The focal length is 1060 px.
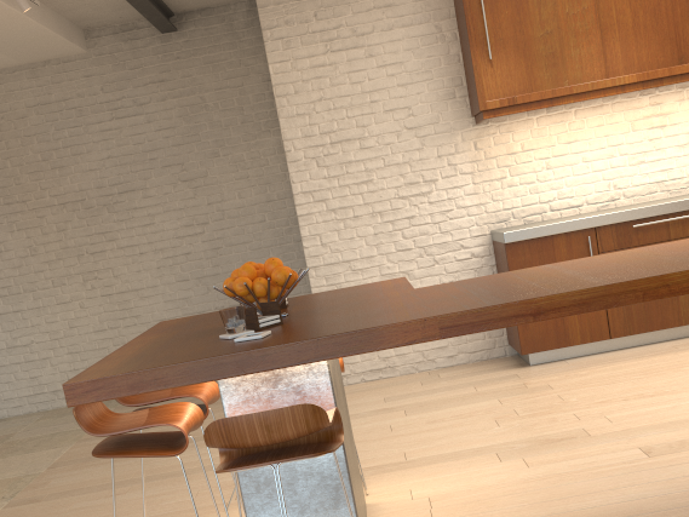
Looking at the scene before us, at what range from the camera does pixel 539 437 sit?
5.11 metres

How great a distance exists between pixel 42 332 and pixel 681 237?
17.5ft

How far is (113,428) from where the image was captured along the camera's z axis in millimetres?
3749

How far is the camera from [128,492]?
5.55 m

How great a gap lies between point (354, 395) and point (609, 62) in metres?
2.77

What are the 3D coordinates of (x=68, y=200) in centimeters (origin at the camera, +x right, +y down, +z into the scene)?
(-233, -47, 911)

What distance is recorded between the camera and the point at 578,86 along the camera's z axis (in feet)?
23.2

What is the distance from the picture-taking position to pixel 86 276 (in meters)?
9.14

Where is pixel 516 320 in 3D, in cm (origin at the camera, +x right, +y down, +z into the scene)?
(51, 18, 311)

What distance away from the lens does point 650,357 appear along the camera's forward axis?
21.6 feet

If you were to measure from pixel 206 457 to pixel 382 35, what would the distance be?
3.20 meters

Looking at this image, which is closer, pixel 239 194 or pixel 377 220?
pixel 377 220

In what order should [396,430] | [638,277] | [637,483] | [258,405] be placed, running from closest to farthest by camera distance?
[638,277] < [258,405] < [637,483] < [396,430]

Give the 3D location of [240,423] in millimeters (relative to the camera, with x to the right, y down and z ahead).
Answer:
(-291, 459, 2917)

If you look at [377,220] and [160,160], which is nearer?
[377,220]

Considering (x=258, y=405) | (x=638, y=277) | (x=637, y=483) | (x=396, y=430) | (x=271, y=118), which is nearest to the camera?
(x=638, y=277)

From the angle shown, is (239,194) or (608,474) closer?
(608,474)

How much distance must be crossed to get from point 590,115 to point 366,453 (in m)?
3.30

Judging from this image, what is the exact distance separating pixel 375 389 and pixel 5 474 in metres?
2.51

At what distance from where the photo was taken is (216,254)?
9130 millimetres

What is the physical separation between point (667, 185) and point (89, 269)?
478 centimetres

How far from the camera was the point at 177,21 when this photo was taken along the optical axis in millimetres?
9043

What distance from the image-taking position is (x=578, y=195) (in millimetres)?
7552
